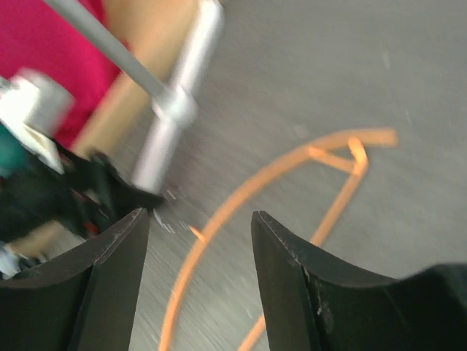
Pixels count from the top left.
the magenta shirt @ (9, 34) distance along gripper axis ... 32.0 centimeters.
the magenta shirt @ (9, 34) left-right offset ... Left: 24.8 centimeters.
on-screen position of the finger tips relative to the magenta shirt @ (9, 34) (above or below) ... Below.
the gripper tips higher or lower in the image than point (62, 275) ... Higher.
